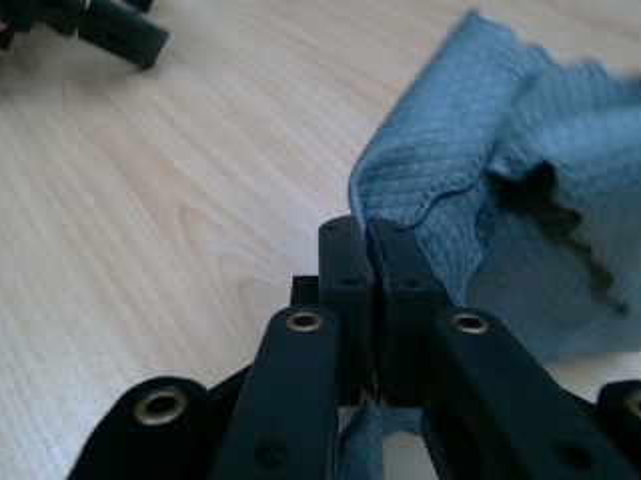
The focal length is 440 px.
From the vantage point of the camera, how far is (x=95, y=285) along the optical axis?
0.539 ft

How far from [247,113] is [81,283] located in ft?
0.372

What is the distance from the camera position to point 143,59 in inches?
9.35

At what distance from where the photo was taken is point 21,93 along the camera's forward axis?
0.234 metres

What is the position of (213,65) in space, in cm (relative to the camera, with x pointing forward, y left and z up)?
(24.9, 6.1, 10.0)

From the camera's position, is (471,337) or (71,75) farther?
(71,75)

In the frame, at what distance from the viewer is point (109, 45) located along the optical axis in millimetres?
227

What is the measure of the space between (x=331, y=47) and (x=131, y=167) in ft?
0.450

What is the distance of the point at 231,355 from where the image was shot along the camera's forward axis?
14.8 centimetres

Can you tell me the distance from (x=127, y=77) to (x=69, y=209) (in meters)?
0.096

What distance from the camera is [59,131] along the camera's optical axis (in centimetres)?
21.5

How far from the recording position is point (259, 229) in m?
0.179

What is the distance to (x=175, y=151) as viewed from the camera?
8.15 inches

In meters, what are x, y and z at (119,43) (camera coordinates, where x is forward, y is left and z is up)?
(0.228, 0.105, 0.103)

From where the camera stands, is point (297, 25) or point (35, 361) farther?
point (297, 25)

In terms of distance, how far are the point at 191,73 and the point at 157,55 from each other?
0.77 inches

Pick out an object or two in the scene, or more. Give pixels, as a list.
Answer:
- grey-blue quilted cloth (543, 189)

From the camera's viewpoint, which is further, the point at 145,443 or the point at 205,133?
the point at 205,133
